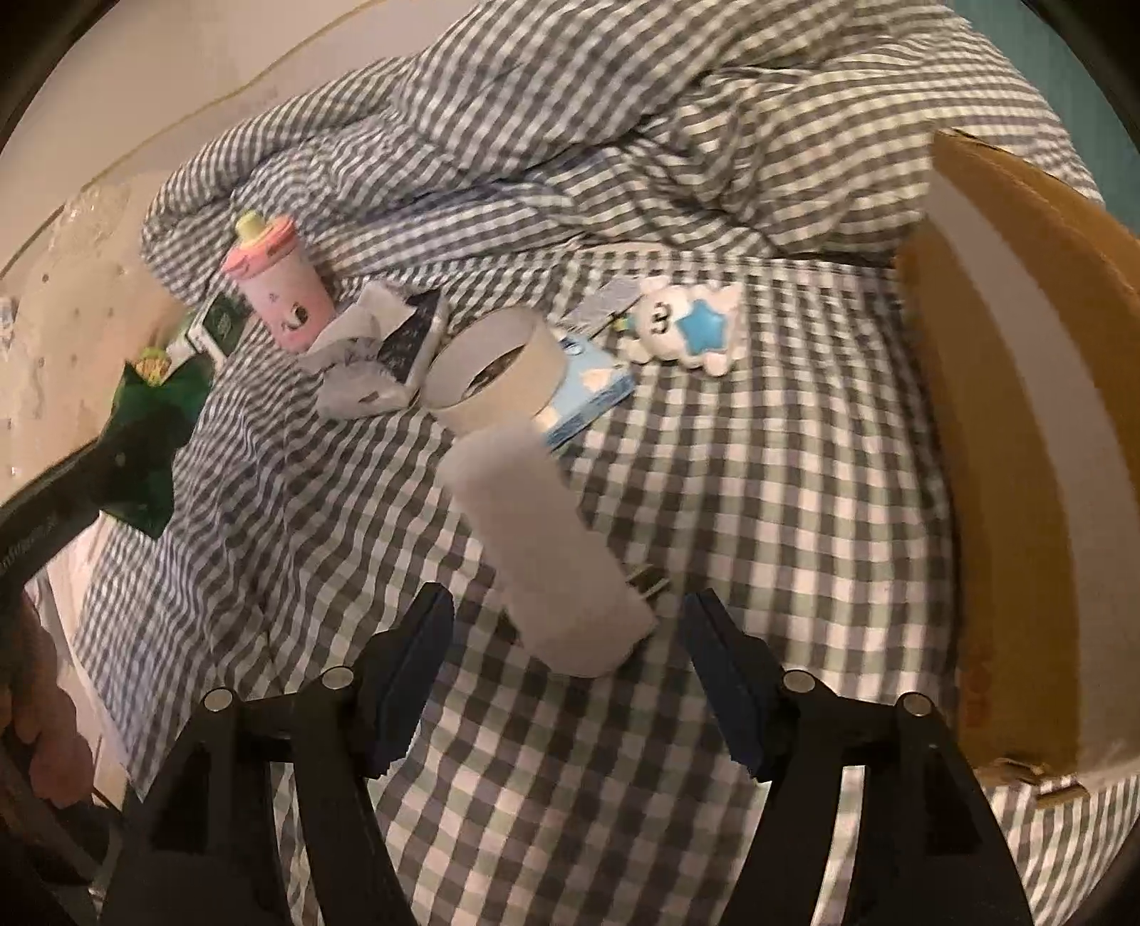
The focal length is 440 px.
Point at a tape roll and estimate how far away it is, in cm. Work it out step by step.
Position in the image: (528, 384)
Edge pixels: (435, 417), (553, 335)
Size in pixels = sqrt((553 - 435)^2 + (417 - 335)^2) = 144 px
Real size ≈ 7.3 cm
Depth = focal length * real size / size in pixels = 440 * 7.3 / 144 = 22.3 cm
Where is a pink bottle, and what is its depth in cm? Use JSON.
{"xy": [267, 261], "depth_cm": 30.5}
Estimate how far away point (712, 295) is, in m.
0.212
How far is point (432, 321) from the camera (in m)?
0.306
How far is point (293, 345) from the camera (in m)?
0.388
